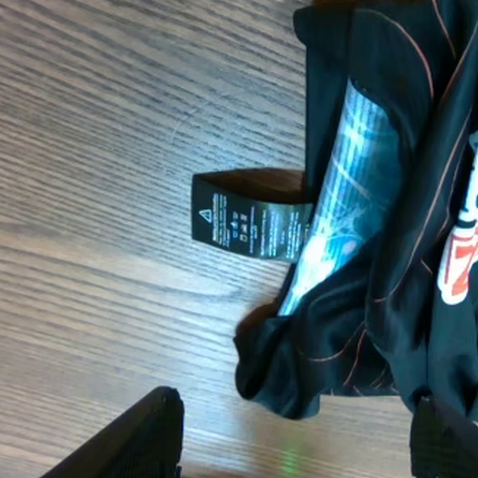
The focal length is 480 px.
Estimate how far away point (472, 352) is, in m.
0.169
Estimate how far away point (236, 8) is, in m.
0.137
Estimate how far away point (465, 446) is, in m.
0.069
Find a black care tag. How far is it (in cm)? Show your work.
Position in the image: (258, 229)
Edge pixels: (191, 207), (305, 236)
Span in the image = √((305 - 191)² + (236 - 207)²) = 118 px
True span ≈ 4.4 cm
Distance = focal length × true span / span in the image = 480 × 4.4 / 118 = 17.9 cm
